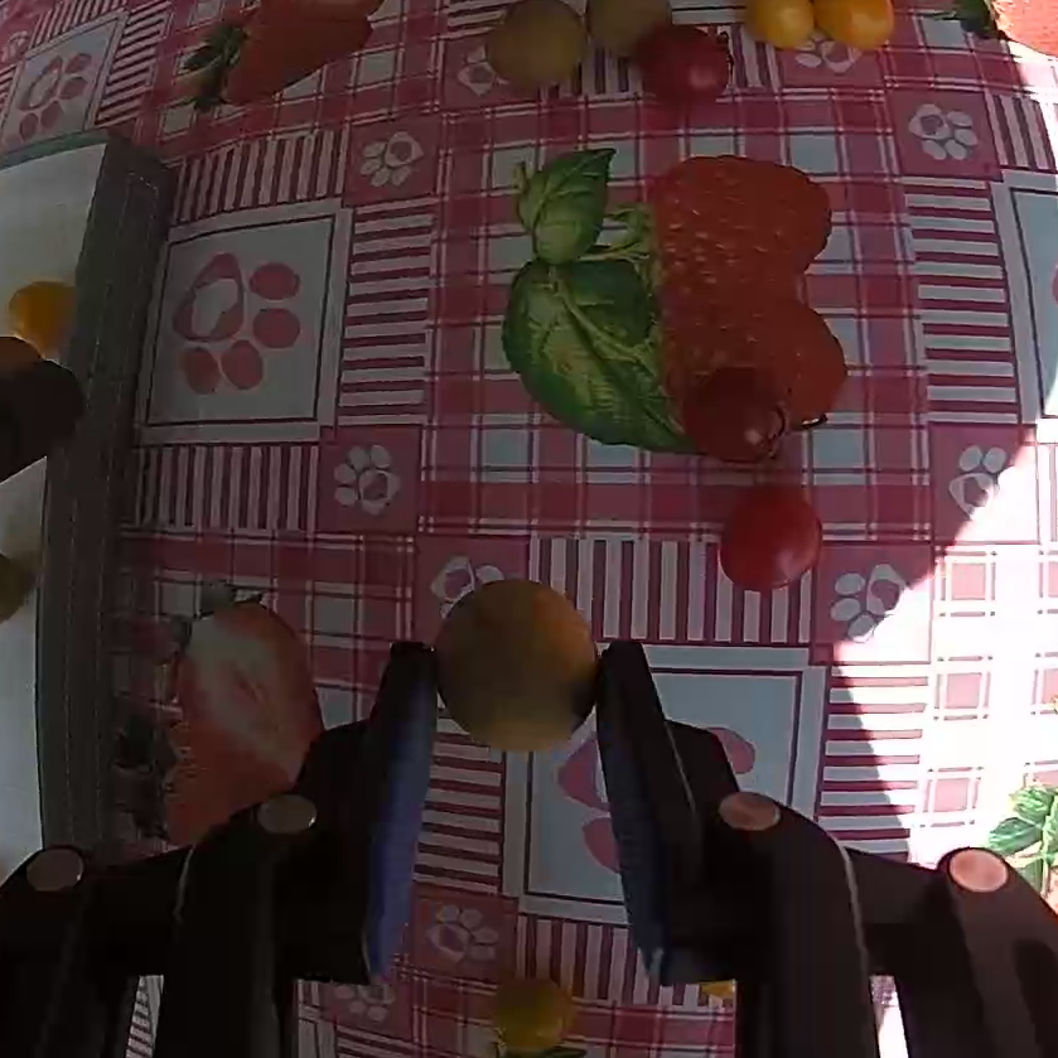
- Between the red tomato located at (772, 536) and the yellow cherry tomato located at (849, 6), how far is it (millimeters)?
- 140 mm
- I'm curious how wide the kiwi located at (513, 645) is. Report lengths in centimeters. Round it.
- 2 cm
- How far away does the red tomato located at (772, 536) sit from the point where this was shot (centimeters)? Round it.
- 16 cm
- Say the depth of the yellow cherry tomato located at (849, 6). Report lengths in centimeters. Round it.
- 16 cm
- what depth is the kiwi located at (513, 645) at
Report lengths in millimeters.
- 111 mm
